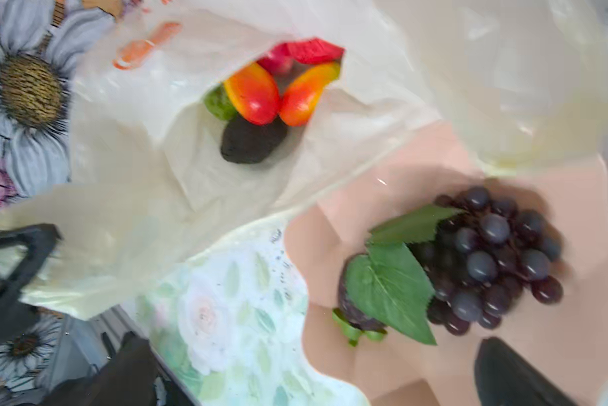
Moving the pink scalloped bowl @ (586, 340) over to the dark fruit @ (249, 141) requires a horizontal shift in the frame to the left.
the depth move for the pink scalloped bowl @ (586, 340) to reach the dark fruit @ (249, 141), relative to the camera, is farther
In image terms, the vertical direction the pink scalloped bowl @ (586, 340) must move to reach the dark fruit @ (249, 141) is up.
